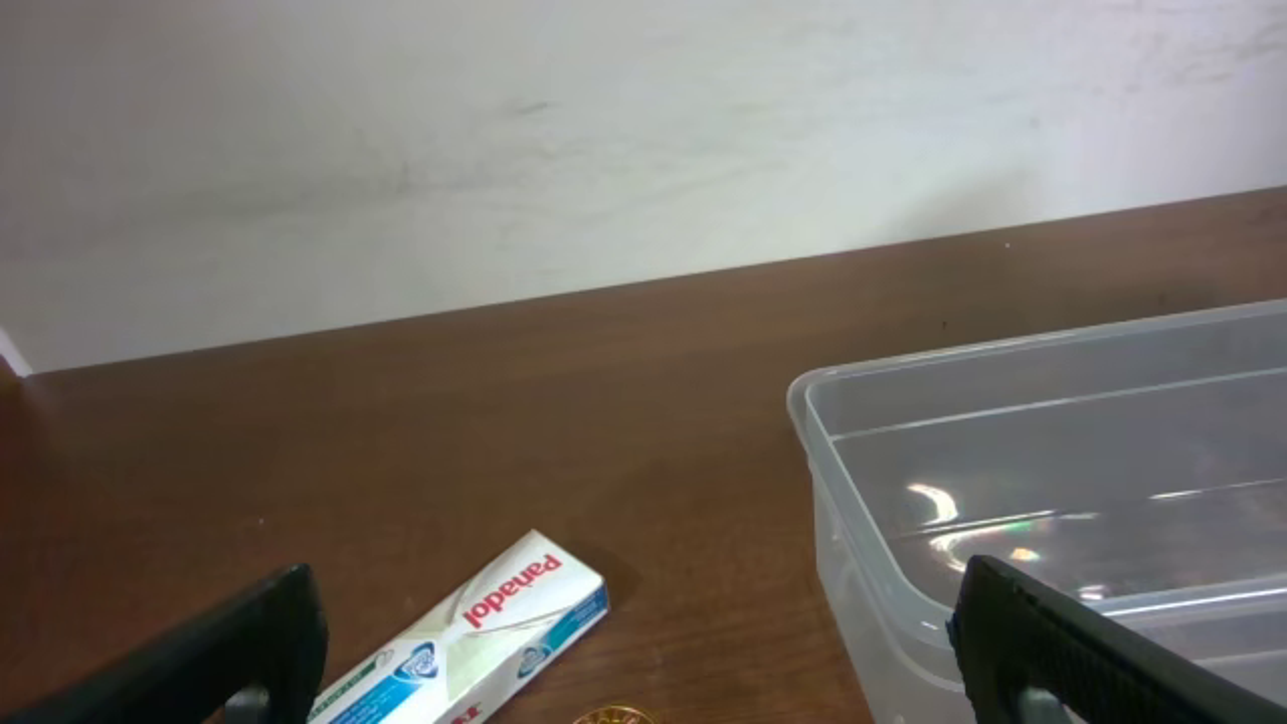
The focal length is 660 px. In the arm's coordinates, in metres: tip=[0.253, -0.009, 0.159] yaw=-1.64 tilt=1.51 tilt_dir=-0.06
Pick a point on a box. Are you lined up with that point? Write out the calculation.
Box: at (475, 650)
Spot straight below the gripper: below the image
Offset right in the image ≈ -0.084 m
Offset up in the image ≈ 0.099 m
Image right, in the arm's axes = (cos(yaw), sin(yaw)) = (cos(-1.64), sin(-1.64)) = (-0.069, -0.998)
Image up, in the arm's axes = (-sin(yaw), cos(yaw)) = (0.998, -0.069)
Move = offset right · image right + offset up · image up = -0.084 · (-0.069, -0.998) + 0.099 · (0.998, -0.069) = (0.105, 0.077) m
Target = tip + move = (0.253, -0.009) + (0.105, 0.077) = (0.358, 0.068) m
Distance to move = √(0.105² + 0.077²) = 0.130 m
Lined up (within 0.02 m)? 0.130 ≥ 0.02, so no
